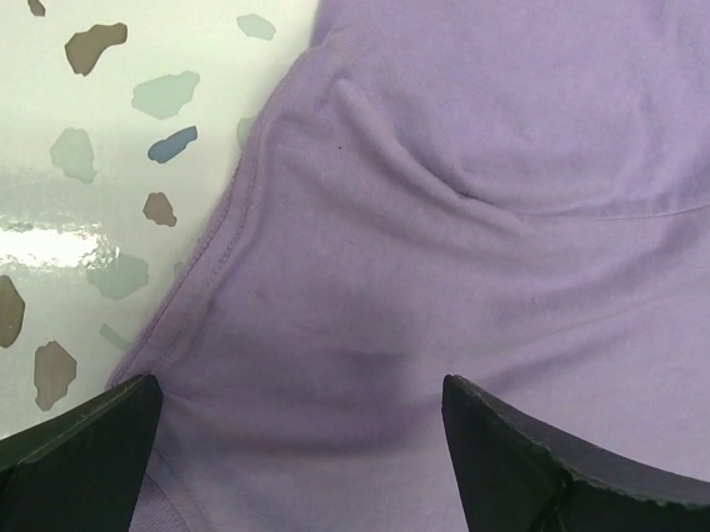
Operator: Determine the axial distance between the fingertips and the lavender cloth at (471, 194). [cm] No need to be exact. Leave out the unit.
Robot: 6
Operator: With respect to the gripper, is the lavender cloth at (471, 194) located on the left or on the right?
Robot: right
